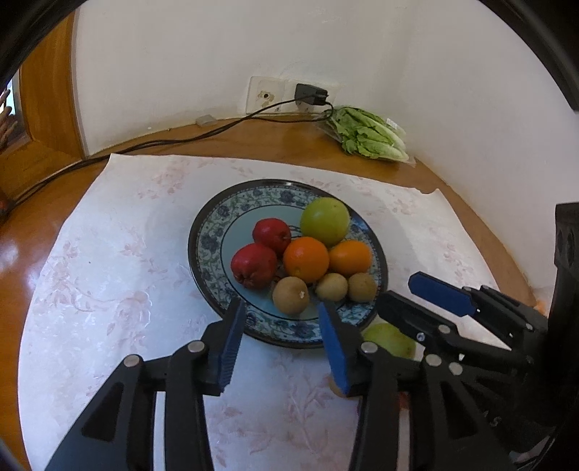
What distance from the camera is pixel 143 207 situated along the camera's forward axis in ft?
0.655

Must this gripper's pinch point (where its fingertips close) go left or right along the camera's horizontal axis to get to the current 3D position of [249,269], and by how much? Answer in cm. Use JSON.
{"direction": "left", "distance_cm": 1.9}

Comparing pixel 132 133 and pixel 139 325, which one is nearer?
pixel 139 325

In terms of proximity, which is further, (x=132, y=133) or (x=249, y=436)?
(x=132, y=133)

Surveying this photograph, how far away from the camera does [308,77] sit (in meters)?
0.412

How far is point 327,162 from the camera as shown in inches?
13.52

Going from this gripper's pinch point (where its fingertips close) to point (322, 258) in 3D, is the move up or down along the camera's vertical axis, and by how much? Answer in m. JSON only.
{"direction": "up", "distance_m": 0.027}

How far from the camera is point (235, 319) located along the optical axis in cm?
9.8

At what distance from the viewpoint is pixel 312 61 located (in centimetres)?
38.0

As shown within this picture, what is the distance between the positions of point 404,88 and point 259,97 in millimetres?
431

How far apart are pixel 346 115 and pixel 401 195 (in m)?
0.208

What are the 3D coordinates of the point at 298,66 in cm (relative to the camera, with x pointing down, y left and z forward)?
(-40.7, -4.1, 37.5)

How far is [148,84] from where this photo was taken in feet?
0.799

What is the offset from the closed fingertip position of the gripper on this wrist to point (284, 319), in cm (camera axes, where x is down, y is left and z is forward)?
(1.6, -0.4, 2.3)

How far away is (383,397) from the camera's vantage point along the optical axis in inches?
2.00

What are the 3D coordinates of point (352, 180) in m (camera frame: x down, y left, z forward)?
(-0.104, -0.111, 0.315)

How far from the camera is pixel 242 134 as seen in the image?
35.0 cm

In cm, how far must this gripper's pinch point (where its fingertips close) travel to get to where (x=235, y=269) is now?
4.1

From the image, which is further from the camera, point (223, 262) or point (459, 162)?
point (459, 162)

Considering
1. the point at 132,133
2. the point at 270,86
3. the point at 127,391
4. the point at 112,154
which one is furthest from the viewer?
the point at 270,86

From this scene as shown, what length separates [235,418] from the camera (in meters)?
0.108

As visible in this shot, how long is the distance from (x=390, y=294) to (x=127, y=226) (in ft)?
0.745

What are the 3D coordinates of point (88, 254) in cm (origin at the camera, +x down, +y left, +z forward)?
(0.5, 17.7, 15.0)

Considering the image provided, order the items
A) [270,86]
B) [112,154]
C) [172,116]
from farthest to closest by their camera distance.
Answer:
1. [270,86]
2. [172,116]
3. [112,154]

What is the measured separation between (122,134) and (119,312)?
32.5 cm

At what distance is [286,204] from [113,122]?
0.330 metres

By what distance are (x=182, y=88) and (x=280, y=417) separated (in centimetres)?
46.1
